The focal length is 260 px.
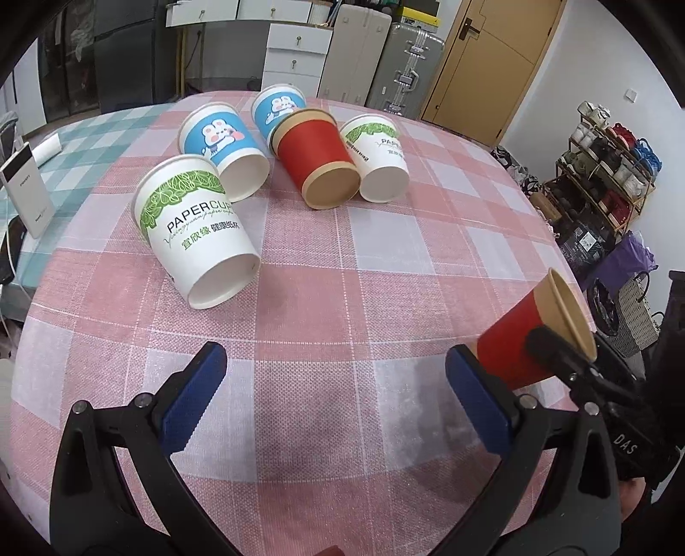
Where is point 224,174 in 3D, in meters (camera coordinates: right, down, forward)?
(-0.088, -0.076, 0.187)

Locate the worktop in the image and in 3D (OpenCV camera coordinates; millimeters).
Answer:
(343, 273), at (6, 3, 205)

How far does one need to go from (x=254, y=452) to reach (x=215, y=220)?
13.3cm

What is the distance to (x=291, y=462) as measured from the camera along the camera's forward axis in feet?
0.389

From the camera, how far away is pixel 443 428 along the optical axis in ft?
0.482

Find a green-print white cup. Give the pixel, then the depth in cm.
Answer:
[194,227], 12.7 cm

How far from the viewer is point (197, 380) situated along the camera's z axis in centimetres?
8.1

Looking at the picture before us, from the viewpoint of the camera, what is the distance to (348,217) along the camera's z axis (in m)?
0.245

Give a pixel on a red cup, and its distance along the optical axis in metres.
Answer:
(317, 158), 0.207 metres

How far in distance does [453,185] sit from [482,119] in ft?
8.017

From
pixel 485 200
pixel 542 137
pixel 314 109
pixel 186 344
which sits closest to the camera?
pixel 186 344

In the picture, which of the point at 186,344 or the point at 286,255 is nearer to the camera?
the point at 186,344

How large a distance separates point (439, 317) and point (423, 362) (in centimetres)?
4.5

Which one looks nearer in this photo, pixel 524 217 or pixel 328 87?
pixel 524 217

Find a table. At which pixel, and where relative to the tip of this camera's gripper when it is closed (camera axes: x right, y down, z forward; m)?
(385, 266), offset (0.042, -0.038, 0.089)

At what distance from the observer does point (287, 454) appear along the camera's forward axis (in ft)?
0.397

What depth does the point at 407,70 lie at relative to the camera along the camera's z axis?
3.919 ft

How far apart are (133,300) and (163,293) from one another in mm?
26

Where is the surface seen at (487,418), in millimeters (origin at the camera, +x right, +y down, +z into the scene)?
(52, 52, 69)

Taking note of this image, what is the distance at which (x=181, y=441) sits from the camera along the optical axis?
61mm

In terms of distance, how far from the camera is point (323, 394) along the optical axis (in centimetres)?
14.8
